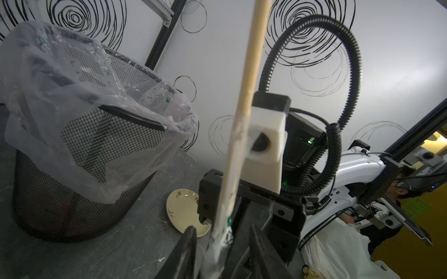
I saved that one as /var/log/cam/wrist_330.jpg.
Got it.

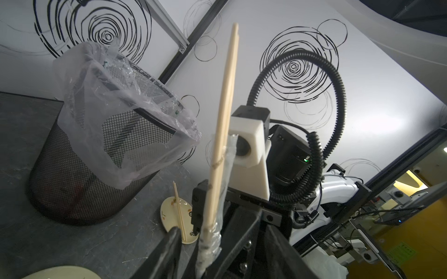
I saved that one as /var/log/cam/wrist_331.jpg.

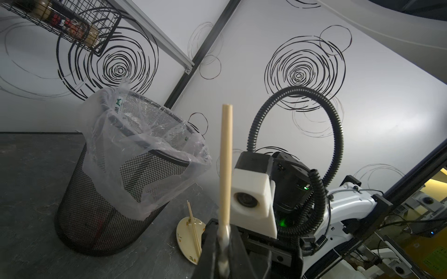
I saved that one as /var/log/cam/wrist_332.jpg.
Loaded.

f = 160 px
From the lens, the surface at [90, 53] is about 45.5 cm away.
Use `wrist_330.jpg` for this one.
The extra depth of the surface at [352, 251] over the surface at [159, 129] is 38.3 cm.
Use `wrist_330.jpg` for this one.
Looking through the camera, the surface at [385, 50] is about 54.7 cm away.
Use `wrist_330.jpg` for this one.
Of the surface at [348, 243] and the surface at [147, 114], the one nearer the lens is the surface at [147, 114].
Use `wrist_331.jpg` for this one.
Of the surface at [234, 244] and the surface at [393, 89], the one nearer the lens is the surface at [234, 244].
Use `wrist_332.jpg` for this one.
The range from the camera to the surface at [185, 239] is 47.8 cm.
